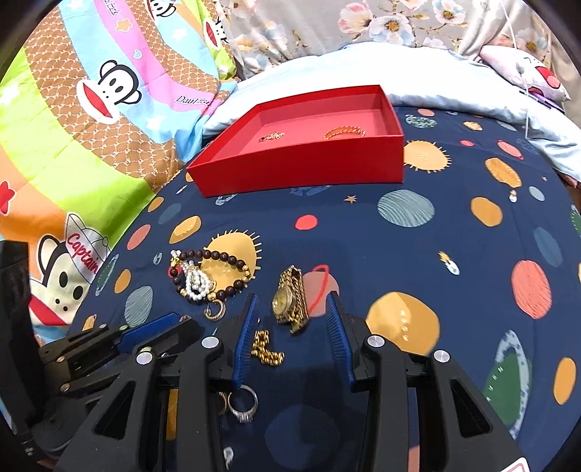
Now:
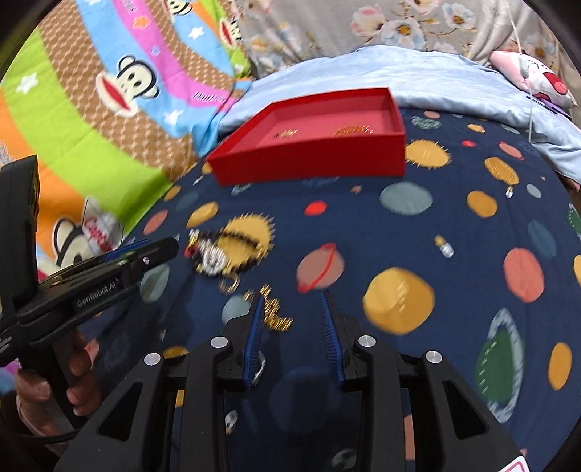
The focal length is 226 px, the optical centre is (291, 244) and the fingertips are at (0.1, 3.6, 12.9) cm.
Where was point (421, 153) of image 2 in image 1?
[418, 155]
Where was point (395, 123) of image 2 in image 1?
[390, 123]
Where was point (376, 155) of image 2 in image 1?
[372, 159]
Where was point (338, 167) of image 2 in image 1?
[331, 174]
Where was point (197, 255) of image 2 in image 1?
[180, 277]
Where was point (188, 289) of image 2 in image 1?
[173, 315]
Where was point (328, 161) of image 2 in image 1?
[319, 168]
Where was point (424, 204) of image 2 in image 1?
[425, 214]
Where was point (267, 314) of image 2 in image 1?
[257, 347]
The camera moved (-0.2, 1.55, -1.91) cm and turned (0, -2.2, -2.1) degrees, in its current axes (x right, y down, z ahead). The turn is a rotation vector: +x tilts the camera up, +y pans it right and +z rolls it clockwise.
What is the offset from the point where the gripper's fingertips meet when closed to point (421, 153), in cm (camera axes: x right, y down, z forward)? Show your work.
Match in image 1: (418, 155)
Lens distortion: too large to triangulate
Depth ≈ 22.8 cm
Right of the camera ≈ 16.0 cm
Down from the camera ≈ -11.3 cm
From the fingertips = (right, down, depth) − fingertips = (16.0, -11.3, 22.8) − (0.1, 3.6, 12.9) = (15.9, -14.9, 9.9) cm
If I closed now, would that point be between the fingertips? no
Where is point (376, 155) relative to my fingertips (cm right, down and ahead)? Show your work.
Match in image 1: (372, 159)
Lens distortion: too large to triangulate
Depth ≈ 19.8 cm
Right of the camera ≈ 8.3 cm
Down from the camera ≈ -8.8 cm
From the fingertips = (right, down, depth) − fingertips = (8.3, -8.8, 19.8) − (0.1, 3.6, 12.9) = (8.2, -12.4, 6.9) cm
If I closed now, would that point be between the fingertips? no
